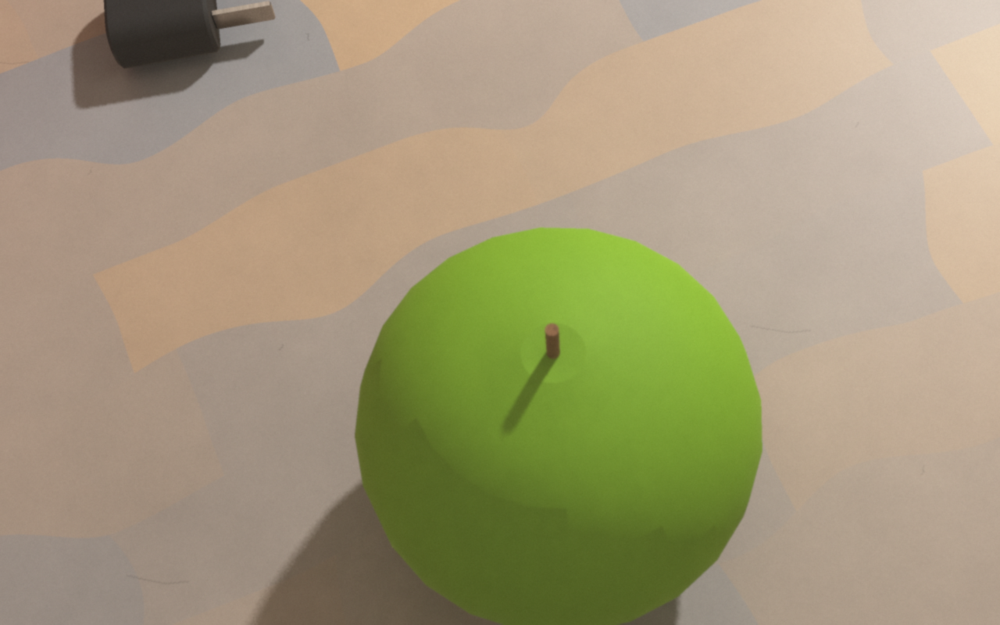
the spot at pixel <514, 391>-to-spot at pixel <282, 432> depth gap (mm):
82
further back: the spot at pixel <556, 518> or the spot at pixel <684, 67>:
spot at pixel <684, 67>
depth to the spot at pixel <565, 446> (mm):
247
